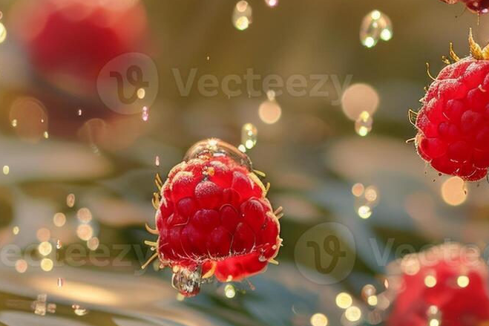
Set the gripper width for the raspberry at [214, 219]: how wide is it?
a: 8.0 cm
b: 1.9 cm
c: 3.9 cm
b: 1.9 cm
Could you estimate how far the raspberry at [214, 219] is from the camera?
a: 43.8 cm
b: 23.4 cm
b: 23.4 cm
